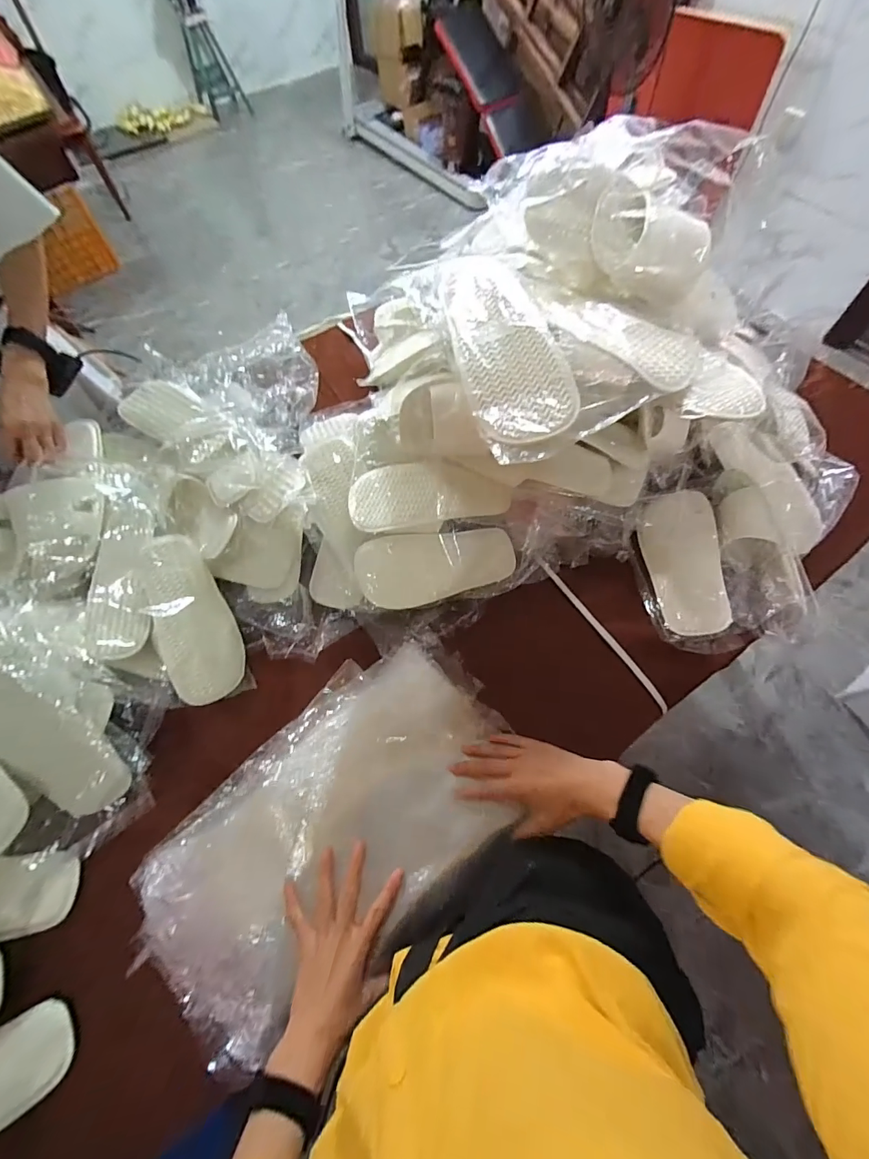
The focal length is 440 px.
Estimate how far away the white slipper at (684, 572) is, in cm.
62.8
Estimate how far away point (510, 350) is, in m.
0.482
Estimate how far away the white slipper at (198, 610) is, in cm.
60.8
